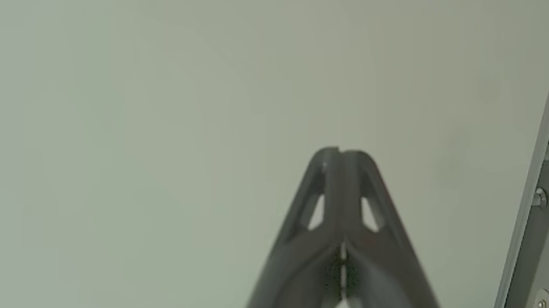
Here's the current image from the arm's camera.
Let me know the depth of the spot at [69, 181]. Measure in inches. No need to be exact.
30 inches from the camera.

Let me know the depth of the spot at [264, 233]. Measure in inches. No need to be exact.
33 inches from the camera.

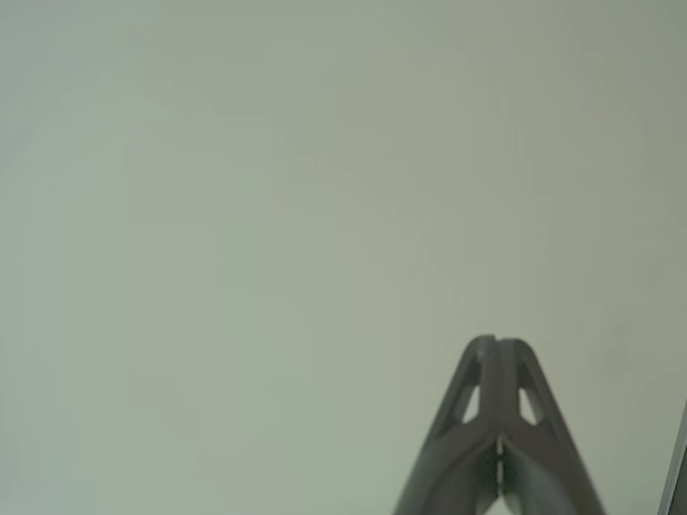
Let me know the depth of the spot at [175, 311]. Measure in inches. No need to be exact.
30 inches from the camera.

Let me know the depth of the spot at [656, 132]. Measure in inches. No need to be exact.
23 inches from the camera.

